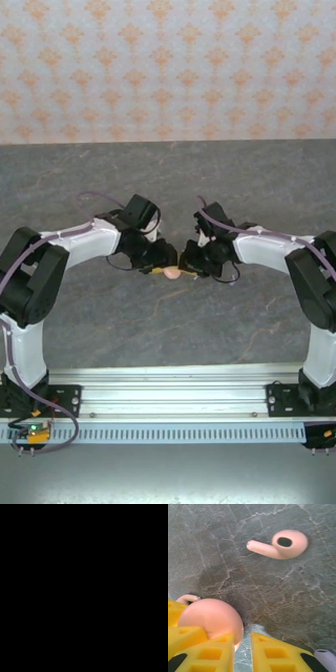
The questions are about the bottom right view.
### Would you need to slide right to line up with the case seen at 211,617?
no

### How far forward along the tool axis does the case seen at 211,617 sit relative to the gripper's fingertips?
0.7 centimeters more.

